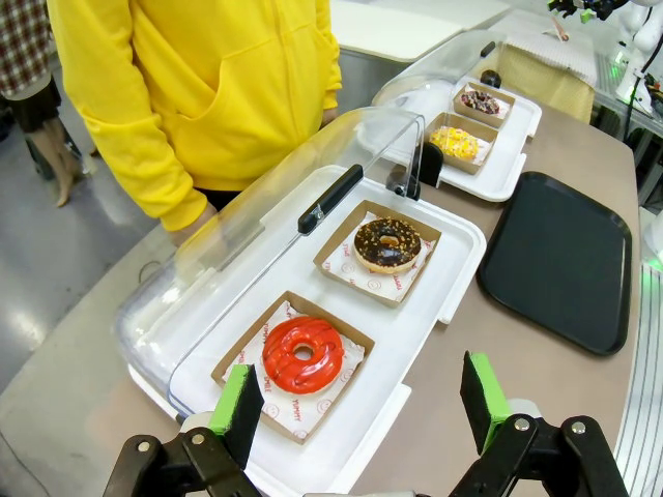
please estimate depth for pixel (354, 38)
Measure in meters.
1.113 meters.
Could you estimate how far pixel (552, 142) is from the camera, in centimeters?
75.1 centimeters.
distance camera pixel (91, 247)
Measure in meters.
1.782 meters.
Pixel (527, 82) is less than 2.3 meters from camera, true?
Yes.
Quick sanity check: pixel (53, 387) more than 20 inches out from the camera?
Yes.
